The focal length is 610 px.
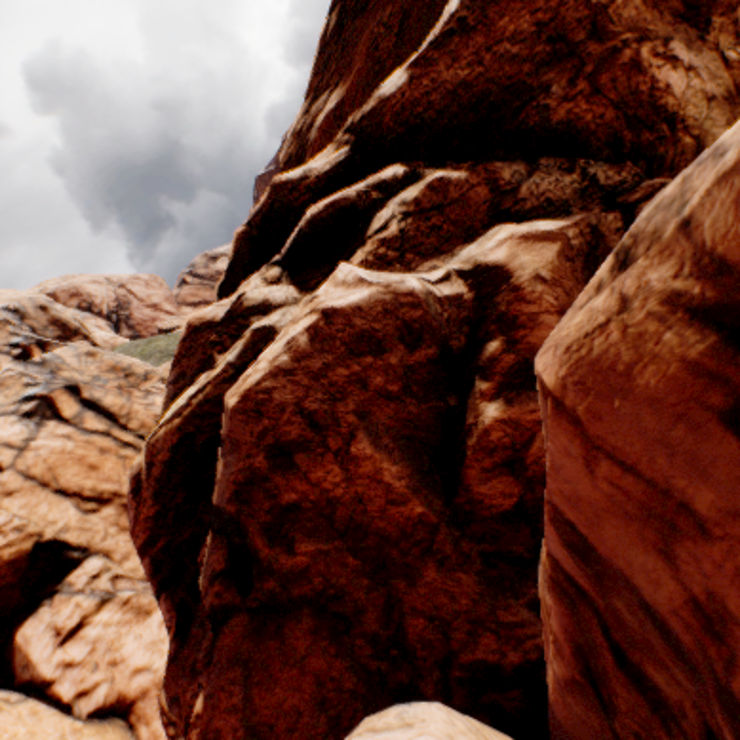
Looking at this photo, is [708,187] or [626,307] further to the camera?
[626,307]

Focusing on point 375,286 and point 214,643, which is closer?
point 375,286

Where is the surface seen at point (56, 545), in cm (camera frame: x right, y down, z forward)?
(-1203, 674, 2283)

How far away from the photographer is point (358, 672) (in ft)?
25.5

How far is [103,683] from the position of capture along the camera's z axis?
62.5ft

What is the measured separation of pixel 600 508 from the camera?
4171mm

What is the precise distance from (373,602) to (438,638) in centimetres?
93

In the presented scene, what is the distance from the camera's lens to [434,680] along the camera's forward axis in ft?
25.1

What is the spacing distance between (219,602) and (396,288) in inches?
192

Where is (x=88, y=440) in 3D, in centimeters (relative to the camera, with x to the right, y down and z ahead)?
(-1288, 326, 2744)

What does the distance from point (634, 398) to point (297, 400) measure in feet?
14.6

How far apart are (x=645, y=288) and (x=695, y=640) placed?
7.29 feet

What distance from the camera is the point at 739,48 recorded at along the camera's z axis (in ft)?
39.1

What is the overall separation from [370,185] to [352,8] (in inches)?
414

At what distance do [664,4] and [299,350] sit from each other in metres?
9.48

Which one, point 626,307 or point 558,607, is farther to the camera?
point 558,607

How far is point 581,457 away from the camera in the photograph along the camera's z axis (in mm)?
4242

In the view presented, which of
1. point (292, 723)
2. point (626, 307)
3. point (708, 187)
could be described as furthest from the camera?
point (292, 723)

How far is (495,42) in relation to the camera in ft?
36.4

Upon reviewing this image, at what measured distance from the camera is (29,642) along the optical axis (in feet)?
67.3

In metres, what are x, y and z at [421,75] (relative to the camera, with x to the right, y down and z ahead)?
(0.94, -5.45, 11.51)

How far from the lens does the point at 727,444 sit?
139 inches

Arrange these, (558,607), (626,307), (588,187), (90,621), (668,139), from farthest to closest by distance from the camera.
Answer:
1. (90,621)
2. (668,139)
3. (588,187)
4. (558,607)
5. (626,307)
